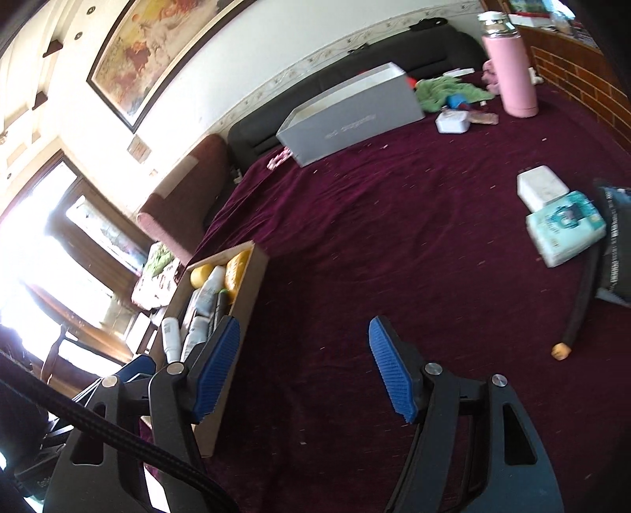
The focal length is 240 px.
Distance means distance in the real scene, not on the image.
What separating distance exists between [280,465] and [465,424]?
0.16 meters

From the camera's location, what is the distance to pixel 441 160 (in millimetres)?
276

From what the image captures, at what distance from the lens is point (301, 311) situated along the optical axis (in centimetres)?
26.6

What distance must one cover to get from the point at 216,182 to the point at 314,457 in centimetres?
172.6

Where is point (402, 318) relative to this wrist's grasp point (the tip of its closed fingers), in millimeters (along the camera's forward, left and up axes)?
(63, -84, -14)

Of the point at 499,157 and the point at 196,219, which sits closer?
the point at 499,157

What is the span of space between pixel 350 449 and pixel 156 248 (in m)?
2.73

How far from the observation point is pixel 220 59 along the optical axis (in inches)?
47.91

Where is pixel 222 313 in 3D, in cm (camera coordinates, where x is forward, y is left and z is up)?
(31.1, 10.9, -7.3)

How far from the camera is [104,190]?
2.38 metres

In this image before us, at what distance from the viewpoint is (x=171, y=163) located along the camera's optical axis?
2025 millimetres

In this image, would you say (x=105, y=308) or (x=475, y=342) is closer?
(x=475, y=342)

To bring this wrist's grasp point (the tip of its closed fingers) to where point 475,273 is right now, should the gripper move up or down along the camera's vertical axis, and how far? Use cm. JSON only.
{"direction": "up", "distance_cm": 2.4}

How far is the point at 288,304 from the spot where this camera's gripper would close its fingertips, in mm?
157

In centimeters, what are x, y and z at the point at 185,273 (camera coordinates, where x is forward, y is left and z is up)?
(43.9, 23.0, -2.7)

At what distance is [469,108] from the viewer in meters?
0.28

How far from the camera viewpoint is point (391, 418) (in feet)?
0.47

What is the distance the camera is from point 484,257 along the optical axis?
0.567 feet

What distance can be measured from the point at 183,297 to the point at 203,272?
0.08 meters

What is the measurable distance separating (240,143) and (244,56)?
672 millimetres

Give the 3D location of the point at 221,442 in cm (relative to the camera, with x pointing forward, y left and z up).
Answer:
(20.2, 9.1, -20.3)

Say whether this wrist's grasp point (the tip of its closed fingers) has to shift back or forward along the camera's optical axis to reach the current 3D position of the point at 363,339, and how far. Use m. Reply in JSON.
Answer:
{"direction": "forward", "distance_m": 0.073}

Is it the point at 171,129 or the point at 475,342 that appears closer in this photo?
the point at 475,342

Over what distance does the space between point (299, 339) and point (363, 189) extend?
224 mm

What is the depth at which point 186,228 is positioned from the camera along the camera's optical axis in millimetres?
1372

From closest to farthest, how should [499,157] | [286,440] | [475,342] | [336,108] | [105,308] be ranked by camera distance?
[475,342]
[286,440]
[499,157]
[336,108]
[105,308]

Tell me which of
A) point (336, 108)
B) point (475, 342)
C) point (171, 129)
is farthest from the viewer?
point (171, 129)
